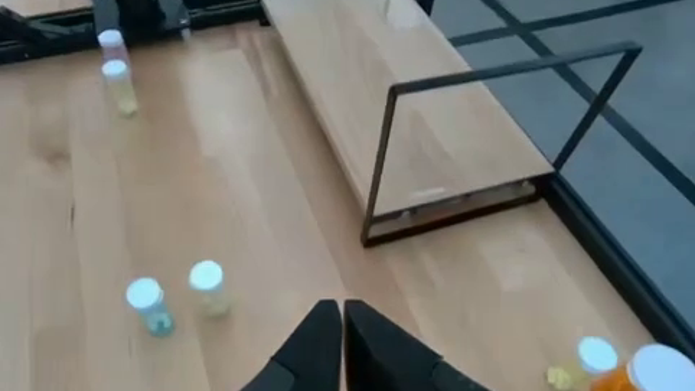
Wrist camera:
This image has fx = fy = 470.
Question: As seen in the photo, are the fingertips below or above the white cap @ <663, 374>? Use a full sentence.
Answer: The fingertips appear above the white cap @ <663, 374> in the photo.

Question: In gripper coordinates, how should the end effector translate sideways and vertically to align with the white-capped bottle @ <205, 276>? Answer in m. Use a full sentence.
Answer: The gripper should go 0.082 m to the left and 0.098 m down.

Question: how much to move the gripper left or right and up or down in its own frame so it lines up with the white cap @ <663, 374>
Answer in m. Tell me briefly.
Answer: Move 0.251 m to the right and 0.145 m down.

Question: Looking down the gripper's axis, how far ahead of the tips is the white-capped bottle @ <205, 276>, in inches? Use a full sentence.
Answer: Along the tool axis, the white-capped bottle @ <205, 276> sits beyond the tool tip by 9.6 in.

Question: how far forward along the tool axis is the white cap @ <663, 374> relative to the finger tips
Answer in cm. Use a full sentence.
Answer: The forward distance from the fingertips along the gripper's axis to the white cap @ <663, 374> is 17.8 cm.

